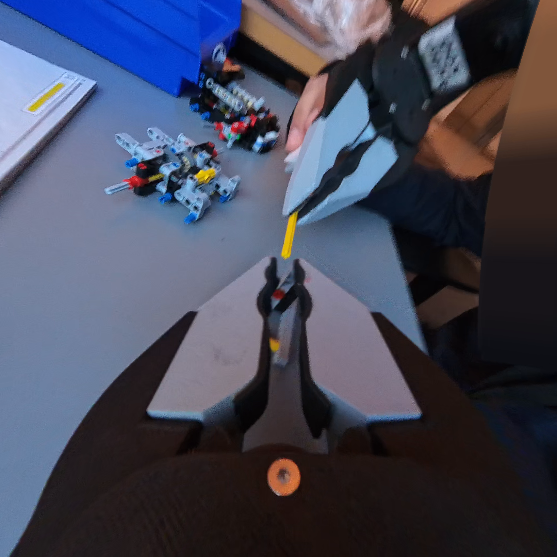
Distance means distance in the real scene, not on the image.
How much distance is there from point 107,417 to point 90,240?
0.492 ft

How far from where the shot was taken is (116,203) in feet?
0.67

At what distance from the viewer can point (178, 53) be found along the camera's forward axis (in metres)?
0.28

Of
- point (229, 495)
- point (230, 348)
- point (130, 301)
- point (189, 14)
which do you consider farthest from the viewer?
point (189, 14)

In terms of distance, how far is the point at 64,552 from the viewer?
4.1 centimetres

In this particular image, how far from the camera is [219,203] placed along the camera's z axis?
25.1 cm

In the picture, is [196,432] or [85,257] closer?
[196,432]

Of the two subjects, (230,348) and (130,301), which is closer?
(230,348)

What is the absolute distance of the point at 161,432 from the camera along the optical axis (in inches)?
2.37

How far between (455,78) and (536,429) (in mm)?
284

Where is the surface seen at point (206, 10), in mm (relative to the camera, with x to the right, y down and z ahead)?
(-101, -380, 403)

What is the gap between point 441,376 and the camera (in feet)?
0.23

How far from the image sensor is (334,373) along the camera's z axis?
2.85 inches

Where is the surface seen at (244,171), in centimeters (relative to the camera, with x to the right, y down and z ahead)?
(-3.5, -11.3, 29.7)

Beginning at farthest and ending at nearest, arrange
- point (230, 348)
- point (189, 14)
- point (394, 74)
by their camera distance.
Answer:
point (189, 14)
point (394, 74)
point (230, 348)

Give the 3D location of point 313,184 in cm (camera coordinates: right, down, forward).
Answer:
(2.2, -5.9, 17.2)

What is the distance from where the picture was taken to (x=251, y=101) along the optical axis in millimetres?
326

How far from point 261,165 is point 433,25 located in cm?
18.6

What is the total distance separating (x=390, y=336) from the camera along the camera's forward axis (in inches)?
3.30

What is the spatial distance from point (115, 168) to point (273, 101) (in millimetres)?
314

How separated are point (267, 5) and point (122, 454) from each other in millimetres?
690

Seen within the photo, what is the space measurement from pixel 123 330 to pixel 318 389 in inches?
5.14
